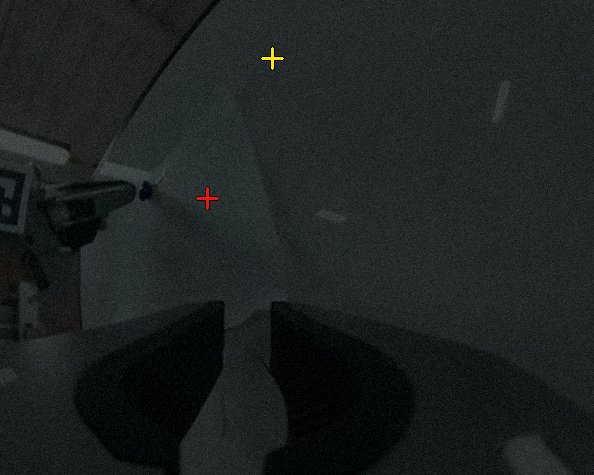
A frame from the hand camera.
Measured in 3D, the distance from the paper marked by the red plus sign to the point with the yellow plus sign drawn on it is 14.5 cm.
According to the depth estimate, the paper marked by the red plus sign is 21.3 cm from the camera.
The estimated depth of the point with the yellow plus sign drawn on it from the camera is 18.1 cm.
